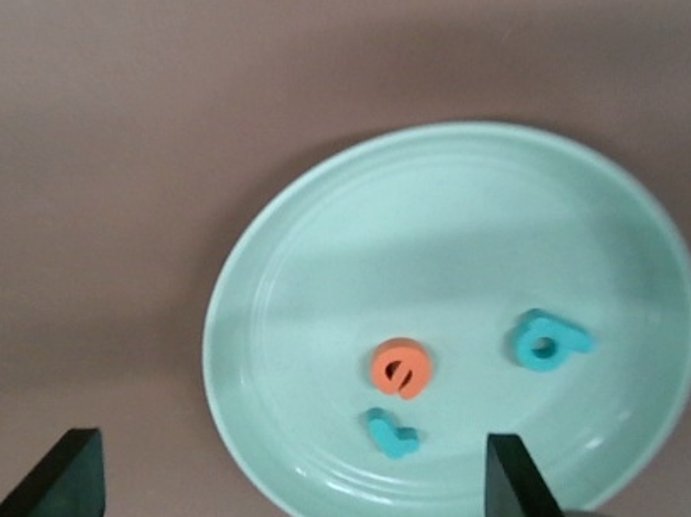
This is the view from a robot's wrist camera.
Q1. How distant is the green plate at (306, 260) from the gripper fingertips (inches)? Leave out the unit.
A1. 4.3

